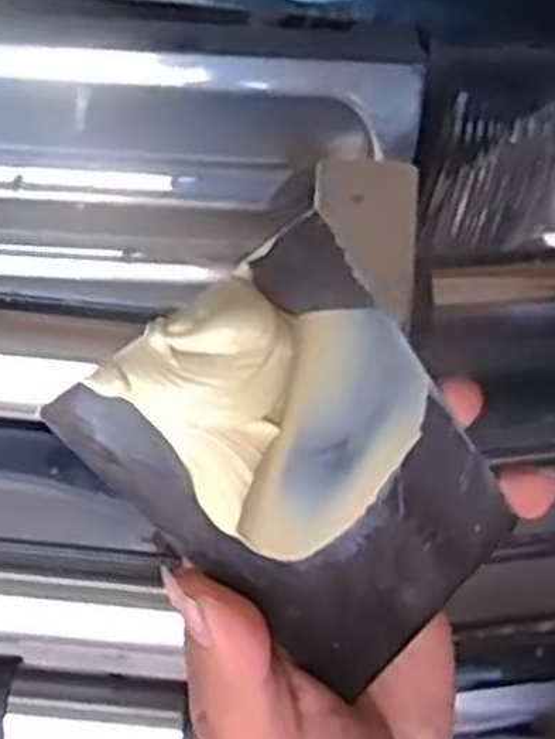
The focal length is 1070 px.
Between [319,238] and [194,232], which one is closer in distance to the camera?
[319,238]

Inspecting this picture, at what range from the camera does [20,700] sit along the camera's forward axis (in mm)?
625

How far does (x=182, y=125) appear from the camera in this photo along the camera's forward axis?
48.3 centimetres

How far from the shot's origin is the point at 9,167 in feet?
1.587

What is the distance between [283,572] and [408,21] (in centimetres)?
26.0

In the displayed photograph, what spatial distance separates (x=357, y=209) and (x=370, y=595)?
13.5 centimetres

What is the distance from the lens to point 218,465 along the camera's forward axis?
231 mm

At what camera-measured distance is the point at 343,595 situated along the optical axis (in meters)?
0.286

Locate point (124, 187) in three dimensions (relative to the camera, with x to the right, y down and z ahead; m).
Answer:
(-0.071, -0.085, 0.490)

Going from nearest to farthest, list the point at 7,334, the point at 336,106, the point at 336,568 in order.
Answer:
the point at 336,568
the point at 7,334
the point at 336,106

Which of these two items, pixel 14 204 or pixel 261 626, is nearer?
pixel 261 626

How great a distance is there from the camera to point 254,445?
232 millimetres

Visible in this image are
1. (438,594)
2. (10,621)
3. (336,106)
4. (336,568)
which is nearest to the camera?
(336,568)

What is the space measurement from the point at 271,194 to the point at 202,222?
0.118ft

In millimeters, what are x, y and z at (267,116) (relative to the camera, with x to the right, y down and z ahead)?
(-5, -115, 481)

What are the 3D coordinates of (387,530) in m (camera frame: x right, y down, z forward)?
(0.029, 0.042, 0.284)

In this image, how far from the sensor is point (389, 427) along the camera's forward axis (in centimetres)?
26.9

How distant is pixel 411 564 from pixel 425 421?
0.044 meters

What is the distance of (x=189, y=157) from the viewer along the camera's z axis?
19.23 inches

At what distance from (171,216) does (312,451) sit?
268 millimetres

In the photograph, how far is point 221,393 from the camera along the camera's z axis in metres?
0.222

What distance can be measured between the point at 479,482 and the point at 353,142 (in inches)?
9.43

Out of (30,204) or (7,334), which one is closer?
(7,334)
